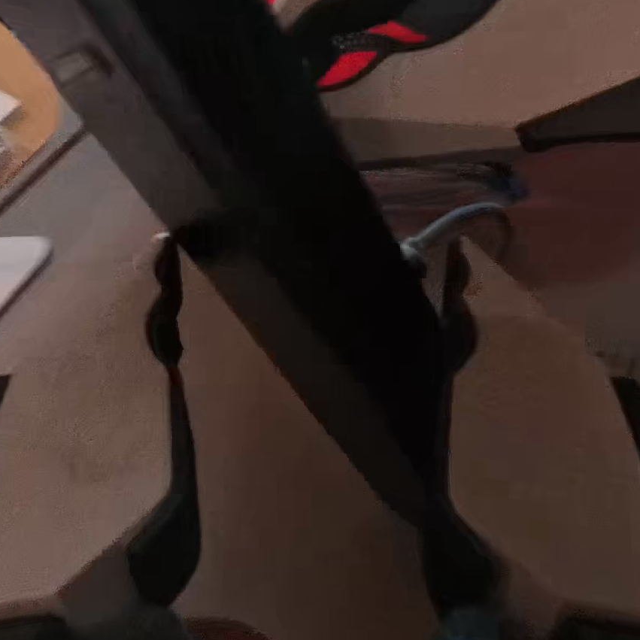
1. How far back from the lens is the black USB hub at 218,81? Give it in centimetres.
8.4 cm
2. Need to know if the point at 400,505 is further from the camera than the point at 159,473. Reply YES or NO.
YES
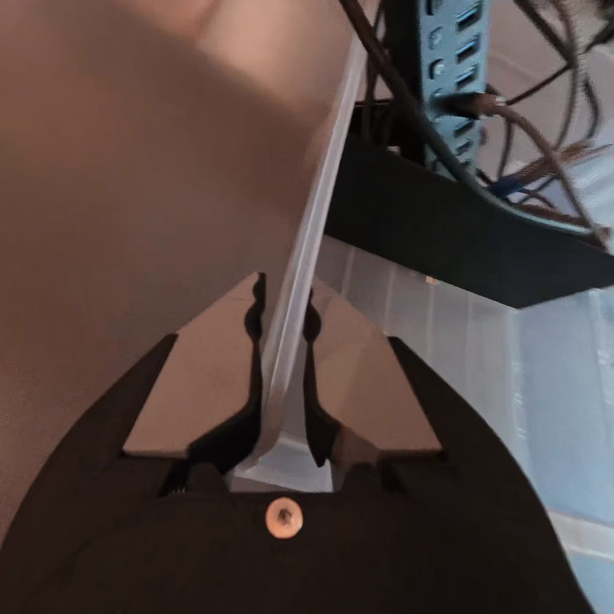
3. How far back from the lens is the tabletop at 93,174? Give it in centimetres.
17.8 cm
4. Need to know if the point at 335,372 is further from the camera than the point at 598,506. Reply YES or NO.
NO
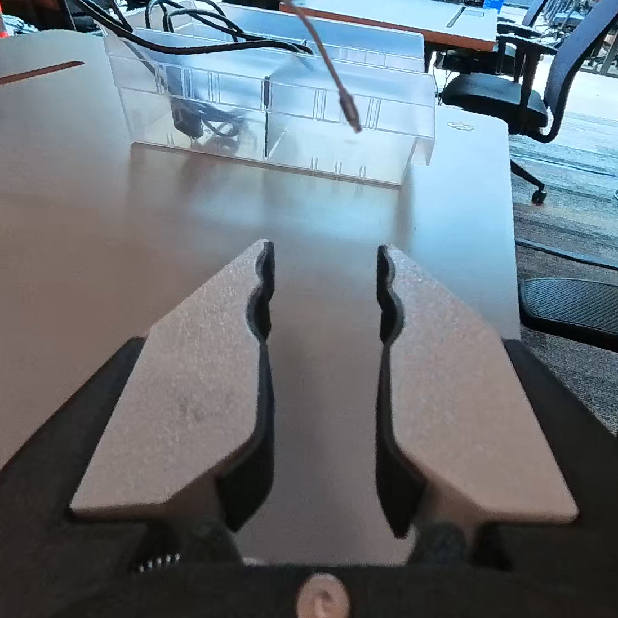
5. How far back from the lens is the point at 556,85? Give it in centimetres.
184.6 cm
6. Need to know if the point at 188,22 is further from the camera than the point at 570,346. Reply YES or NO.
NO
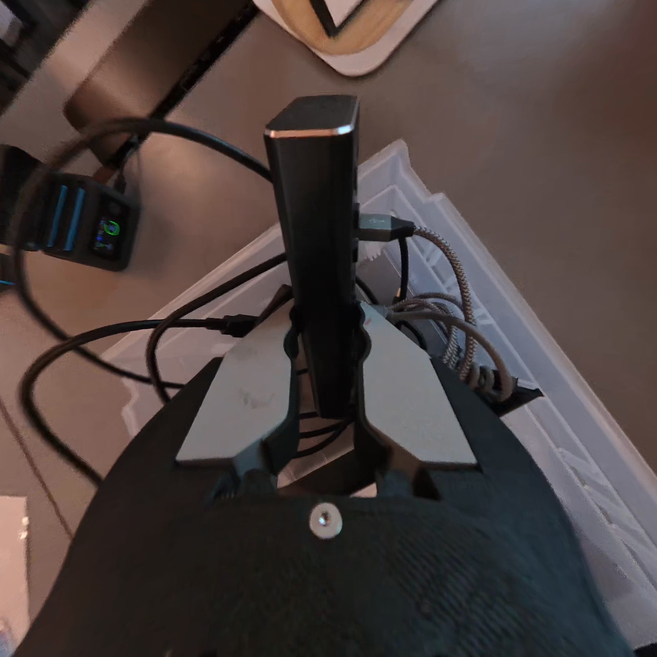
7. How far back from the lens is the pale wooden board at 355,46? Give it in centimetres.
16.6 cm
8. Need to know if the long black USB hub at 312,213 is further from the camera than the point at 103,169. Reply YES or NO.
NO
